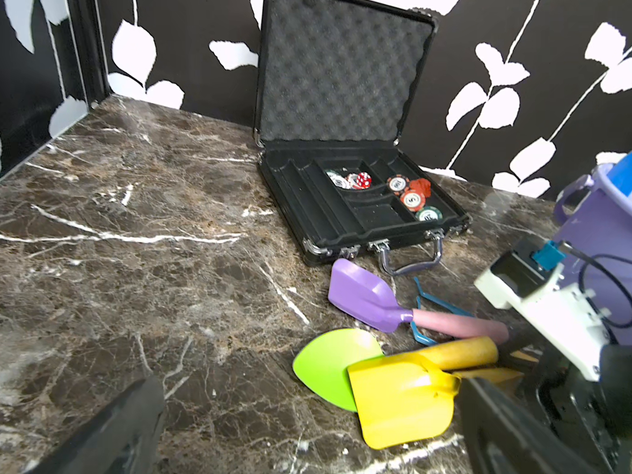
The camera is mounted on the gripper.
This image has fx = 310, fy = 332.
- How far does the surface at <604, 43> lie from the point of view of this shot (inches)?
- About 21.1 inches.
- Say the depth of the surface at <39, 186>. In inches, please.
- About 13.6 inches.
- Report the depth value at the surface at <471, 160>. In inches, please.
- About 26.8 inches.
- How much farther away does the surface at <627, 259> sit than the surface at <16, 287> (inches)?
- About 1.7 inches.
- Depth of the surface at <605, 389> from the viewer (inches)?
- About 8.4 inches.
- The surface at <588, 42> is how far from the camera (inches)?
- About 21.0 inches.
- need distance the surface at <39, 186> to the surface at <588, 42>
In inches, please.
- About 34.2 inches.
